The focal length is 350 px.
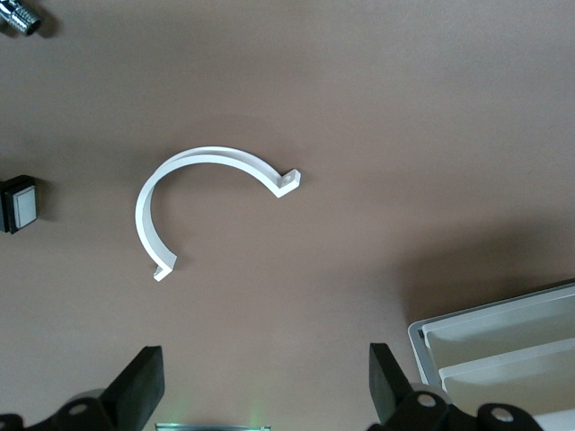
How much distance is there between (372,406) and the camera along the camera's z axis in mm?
574

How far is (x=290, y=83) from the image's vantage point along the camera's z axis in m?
0.300

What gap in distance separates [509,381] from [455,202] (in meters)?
0.212

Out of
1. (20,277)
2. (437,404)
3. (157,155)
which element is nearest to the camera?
(437,404)

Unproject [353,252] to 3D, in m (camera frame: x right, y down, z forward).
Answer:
(0.073, 0.038, 0.400)

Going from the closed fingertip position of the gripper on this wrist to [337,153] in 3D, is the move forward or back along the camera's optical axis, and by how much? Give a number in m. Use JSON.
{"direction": "forward", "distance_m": 0.172}

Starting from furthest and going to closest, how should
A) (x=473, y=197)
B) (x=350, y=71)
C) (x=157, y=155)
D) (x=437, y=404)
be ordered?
(x=473, y=197), (x=157, y=155), (x=350, y=71), (x=437, y=404)

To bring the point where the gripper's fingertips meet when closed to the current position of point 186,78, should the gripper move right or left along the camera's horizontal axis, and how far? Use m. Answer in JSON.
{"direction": "left", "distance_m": 0.079}

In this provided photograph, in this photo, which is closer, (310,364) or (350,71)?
(350,71)

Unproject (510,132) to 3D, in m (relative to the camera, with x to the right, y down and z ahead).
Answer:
(0.210, -0.083, 0.328)

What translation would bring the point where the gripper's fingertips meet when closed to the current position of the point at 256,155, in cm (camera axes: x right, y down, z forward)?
(-2.2, -12.3, 17.1)

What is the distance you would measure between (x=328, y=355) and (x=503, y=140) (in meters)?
0.352

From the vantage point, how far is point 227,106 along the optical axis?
310mm

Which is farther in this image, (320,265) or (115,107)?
(320,265)

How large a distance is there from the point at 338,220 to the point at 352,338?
196mm

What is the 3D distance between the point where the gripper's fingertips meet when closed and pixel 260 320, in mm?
301

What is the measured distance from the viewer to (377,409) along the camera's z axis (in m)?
0.135

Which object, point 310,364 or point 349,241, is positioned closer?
point 349,241

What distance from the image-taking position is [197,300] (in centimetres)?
43.4

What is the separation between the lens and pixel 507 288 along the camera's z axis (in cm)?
43.7

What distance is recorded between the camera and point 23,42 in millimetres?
279

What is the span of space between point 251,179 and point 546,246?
0.351m

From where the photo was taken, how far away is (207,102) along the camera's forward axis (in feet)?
1.009

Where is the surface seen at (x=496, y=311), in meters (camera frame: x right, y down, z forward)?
(0.259, 0.115, 0.433)

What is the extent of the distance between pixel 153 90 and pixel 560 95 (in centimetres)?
36.3

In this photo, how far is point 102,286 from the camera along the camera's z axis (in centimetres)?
42.0

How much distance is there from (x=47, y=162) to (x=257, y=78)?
22.0cm
